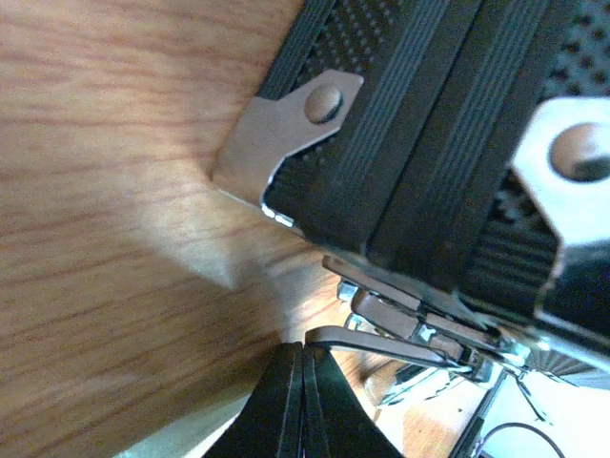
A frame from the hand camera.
Please report the distance between the lens and the silver clasp @ x=410, y=339.
(A) 54 millimetres
(B) 168 millimetres
(C) 298 millimetres
(D) 95 millimetres
(D) 95 millimetres
At what distance from the camera does the riveted corner plate @ x=287, y=128 appear?
(A) 35 millimetres
(B) 56 millimetres
(B) 56 millimetres
For this image, determine the depth of the spot at x=59, y=423.
(A) 115 millimetres
(B) 12 millimetres
(C) 54 millimetres
(D) 26 millimetres
(C) 54 millimetres
Kindly provide the distance between the riveted corner plate @ x=287, y=128 and the spot at x=302, y=413.
(A) 53 millimetres
(B) 35 millimetres
(A) 53 millimetres
Could you estimate how far the spot at x=310, y=193 is from the camera?
(A) 51 millimetres
(B) 109 millimetres
(A) 51 millimetres
